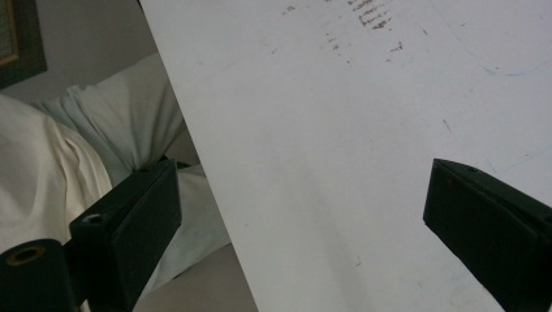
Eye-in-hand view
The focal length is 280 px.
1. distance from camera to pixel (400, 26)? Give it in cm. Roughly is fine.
That's 31 cm.
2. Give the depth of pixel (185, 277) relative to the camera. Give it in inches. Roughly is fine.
It's about 34 in away.
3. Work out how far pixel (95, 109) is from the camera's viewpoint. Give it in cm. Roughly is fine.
Depth: 46 cm.
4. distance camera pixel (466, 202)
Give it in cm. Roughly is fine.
That's 8 cm.
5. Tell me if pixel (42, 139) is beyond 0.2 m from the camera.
Yep.
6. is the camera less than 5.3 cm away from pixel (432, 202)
Nope.
